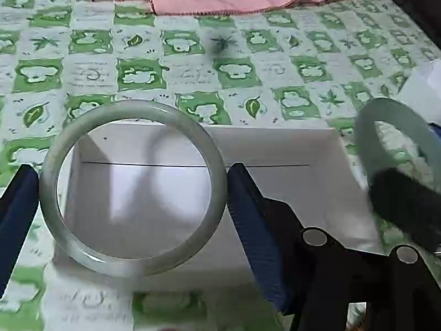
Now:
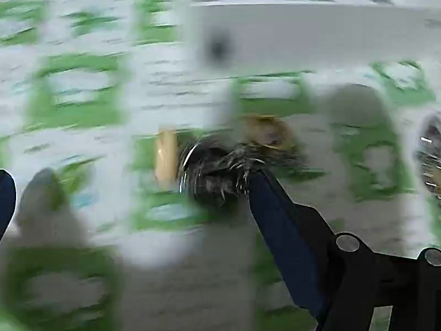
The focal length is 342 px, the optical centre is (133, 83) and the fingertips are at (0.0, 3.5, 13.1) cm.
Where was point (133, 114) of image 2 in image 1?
[54, 323]
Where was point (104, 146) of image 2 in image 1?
out of view
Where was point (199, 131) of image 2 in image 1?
out of view
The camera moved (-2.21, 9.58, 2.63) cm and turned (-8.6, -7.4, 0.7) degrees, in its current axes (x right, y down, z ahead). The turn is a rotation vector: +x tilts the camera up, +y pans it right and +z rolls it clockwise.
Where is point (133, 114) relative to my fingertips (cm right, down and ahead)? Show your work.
Same point in image 1: (54, 323)
Lens distortion: too large to triangulate
Depth ≈ 14.8 cm
Right of the camera = (x - centre x) × depth / focal length = (133 - 133) × 14.8 / 342 = 0.0 cm
Down from the camera = (y - centre y) × depth / focal length = (114 - 83) × 14.8 / 342 = 1.3 cm
From the fingertips = (right, down, depth) - fingertips = (0.0, 1.3, 14.8) - (0.0, 3.5, 13.1) = (0.0, -2.2, 1.7) cm
Is that point where the fingertips would close? no
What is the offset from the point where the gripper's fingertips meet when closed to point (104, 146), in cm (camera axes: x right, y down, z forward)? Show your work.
Same point in image 1: out of view, so can't triangulate
Depth ≈ 13.8 cm
Right of the camera = (x - centre x) × depth / focal length = (104 - 133) × 13.8 / 342 = -1.2 cm
Down from the camera = (y - centre y) × depth / focal length = (146 - 83) × 13.8 / 342 = 2.5 cm
From the fingertips = (right, down, depth) - fingertips = (-1.2, 2.5, 13.8) - (0.0, 3.5, 13.1) = (-1.2, -1.0, 0.7) cm
Is that point where the fingertips would close? maybe
